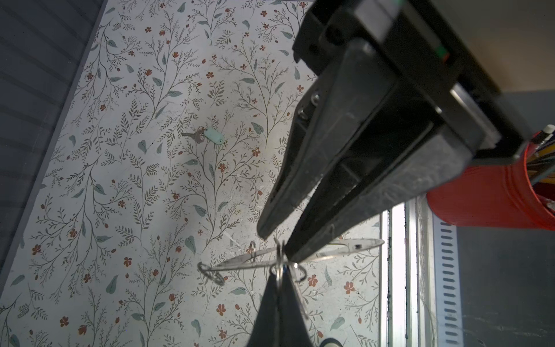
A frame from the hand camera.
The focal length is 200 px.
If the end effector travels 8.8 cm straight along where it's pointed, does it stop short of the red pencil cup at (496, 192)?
yes
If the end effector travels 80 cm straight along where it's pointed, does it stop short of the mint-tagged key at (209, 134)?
no
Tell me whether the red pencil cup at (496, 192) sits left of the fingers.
no
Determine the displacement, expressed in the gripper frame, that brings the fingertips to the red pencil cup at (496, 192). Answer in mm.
right 277 mm, down 42 mm, forward 144 mm
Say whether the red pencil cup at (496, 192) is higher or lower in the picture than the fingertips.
higher
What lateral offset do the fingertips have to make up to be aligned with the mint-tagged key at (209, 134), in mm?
left 141 mm
